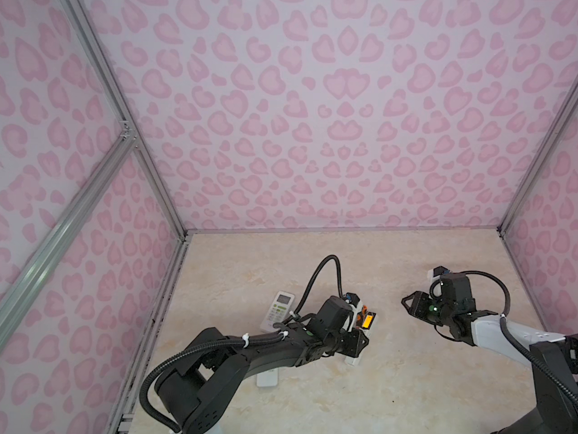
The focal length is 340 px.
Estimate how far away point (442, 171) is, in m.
1.087
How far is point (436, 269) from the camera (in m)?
0.891
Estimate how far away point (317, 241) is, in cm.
120.3
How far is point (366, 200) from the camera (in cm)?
117.1
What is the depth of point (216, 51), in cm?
82.3
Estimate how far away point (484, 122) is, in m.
0.963
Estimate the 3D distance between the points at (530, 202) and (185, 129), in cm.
110.9
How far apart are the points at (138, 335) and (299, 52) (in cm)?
90.0
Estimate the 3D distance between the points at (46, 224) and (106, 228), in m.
0.185
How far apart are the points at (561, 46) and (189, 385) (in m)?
1.087
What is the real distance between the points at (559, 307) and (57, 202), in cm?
132.1
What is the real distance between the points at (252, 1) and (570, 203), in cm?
97.1
